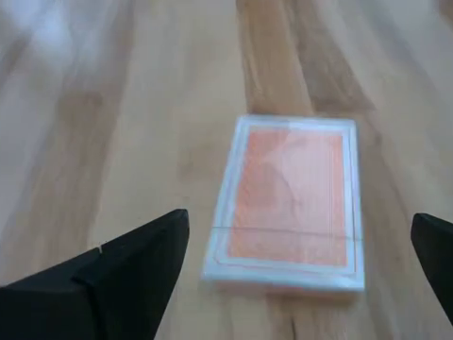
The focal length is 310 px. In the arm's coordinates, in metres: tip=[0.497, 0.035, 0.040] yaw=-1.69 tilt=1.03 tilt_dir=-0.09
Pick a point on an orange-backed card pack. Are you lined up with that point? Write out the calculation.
Orange-backed card pack: at (284, 245)
Going straight down, the gripper lands at: (301, 256)
Gap right in the picture ≈ -0.007 m
Gap up in the picture ≈ 0.005 m
Picture right, in the arm's axes = (cos(yaw), sin(yaw)) = (cos(-1.69), sin(-1.69)) = (-0.119, -0.993)
Picture up, in the arm's axes = (-sin(yaw), cos(yaw)) = (0.993, -0.119)
Move = gap right × picture right + gap up × picture up = -0.007 × (-0.119, -0.993) + 0.005 × (0.993, -0.119) = (0.006, 0.006) m
Goal = tip + move = (0.497, 0.035) + (0.006, 0.006) = (0.503, 0.041) m
Length of the move = √(0.006² + 0.006²) = 0.008 m
Lined up (within 0.02 m)? 0.008 < 0.02, so yes
